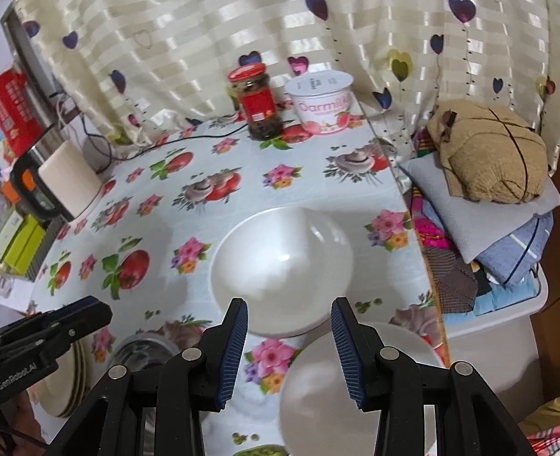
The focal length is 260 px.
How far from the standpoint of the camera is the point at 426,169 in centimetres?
49.3

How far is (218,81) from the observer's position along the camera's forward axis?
485mm

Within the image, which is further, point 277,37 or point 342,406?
point 277,37

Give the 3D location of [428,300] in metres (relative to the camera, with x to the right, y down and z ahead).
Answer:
(0.133, 0.064, 0.195)

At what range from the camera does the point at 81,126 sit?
21.38 inches

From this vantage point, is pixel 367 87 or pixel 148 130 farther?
pixel 148 130

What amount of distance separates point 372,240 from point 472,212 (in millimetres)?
316

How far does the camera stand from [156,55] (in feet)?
1.308

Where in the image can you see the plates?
[67, 384]

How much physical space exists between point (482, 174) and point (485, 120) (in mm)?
137

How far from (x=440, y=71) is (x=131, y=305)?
685 millimetres

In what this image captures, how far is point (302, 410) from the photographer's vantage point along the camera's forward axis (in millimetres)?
134

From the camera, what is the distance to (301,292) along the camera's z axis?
0.658 ft

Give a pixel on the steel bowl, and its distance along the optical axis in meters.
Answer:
(142, 351), 0.203 meters

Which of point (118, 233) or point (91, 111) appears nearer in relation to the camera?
point (118, 233)

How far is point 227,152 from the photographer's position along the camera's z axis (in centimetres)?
45.6

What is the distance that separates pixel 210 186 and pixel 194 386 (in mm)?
363

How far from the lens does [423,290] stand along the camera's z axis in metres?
0.203

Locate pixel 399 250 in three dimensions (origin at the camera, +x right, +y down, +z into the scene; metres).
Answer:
(0.122, 0.022, 0.240)
